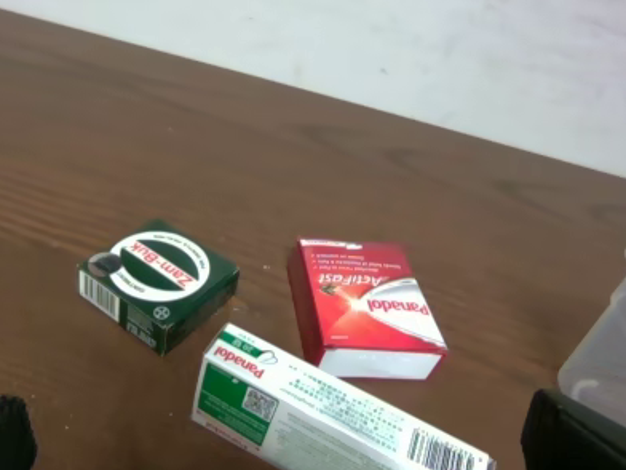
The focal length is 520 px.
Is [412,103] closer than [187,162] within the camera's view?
No

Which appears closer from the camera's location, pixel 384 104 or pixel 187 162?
pixel 187 162

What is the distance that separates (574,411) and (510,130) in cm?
55.6

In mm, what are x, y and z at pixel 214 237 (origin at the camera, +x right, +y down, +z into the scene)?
(-68, 2, 354)

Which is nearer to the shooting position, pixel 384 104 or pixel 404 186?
pixel 404 186

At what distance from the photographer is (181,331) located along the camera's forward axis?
269 millimetres

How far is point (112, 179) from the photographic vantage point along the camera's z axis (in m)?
0.376

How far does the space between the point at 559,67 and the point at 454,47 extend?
0.354 feet

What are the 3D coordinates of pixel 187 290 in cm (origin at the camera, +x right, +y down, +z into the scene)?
(-6.8, 3.0, 27.6)

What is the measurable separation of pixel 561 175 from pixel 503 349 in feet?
1.013

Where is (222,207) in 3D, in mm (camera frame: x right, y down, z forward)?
(-68, -21, 383)

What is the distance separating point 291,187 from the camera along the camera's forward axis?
428 millimetres

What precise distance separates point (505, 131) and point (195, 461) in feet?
1.642

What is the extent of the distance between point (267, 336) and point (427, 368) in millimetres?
91

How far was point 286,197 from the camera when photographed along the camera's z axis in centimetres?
41.3

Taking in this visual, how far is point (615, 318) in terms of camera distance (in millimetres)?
293

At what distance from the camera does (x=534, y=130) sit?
1.937ft

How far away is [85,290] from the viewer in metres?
0.277

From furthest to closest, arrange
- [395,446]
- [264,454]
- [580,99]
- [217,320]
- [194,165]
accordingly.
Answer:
[580,99] → [194,165] → [217,320] → [264,454] → [395,446]

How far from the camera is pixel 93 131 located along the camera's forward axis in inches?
16.58

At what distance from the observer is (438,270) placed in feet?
1.275

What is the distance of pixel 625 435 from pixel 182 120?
44.8 cm

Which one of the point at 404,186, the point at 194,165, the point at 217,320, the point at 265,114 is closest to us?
the point at 217,320
